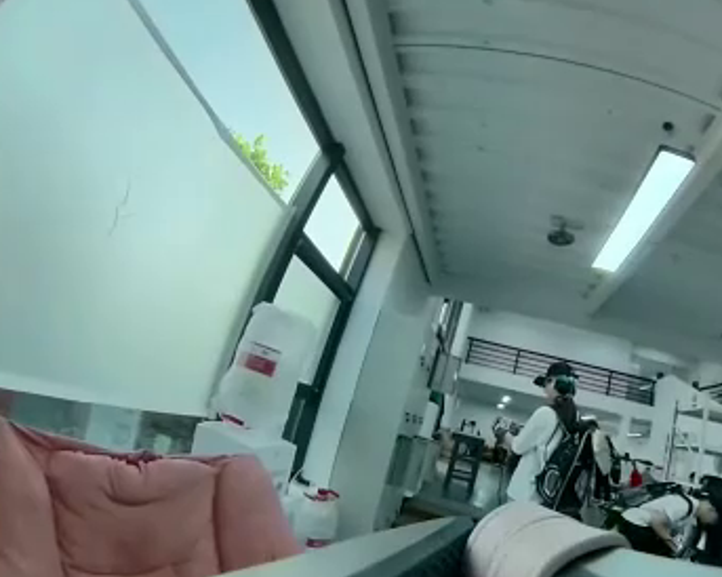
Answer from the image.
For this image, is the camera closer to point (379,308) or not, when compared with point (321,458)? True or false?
false

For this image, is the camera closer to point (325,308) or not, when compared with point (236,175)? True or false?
false

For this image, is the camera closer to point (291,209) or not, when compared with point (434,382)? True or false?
true

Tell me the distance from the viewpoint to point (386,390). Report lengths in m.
approx. 2.39 m

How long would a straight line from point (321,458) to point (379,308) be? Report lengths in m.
approx. 1.30 m

